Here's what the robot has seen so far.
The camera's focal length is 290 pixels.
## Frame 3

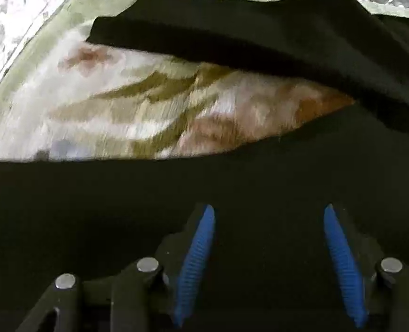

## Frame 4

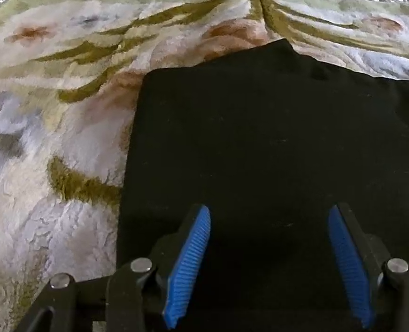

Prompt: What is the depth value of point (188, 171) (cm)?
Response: 15.3 cm

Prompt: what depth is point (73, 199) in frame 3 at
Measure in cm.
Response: 17.5 cm

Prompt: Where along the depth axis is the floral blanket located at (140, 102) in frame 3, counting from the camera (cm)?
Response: 23.6 cm

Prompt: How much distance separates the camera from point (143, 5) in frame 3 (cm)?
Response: 31.3 cm

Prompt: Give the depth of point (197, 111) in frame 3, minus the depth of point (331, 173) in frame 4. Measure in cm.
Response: 7.9 cm

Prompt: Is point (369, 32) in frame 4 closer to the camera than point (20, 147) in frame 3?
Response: No

